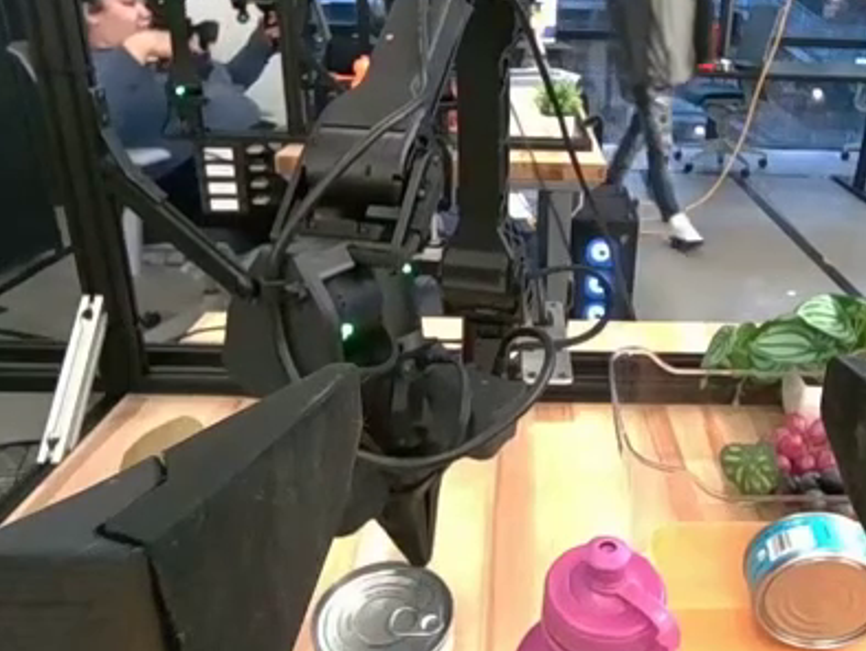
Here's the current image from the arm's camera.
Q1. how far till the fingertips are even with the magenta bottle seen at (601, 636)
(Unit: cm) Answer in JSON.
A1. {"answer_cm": 9.4}

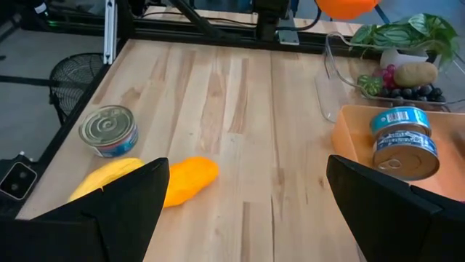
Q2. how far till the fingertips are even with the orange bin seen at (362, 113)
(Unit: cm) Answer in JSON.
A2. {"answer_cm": 30.4}

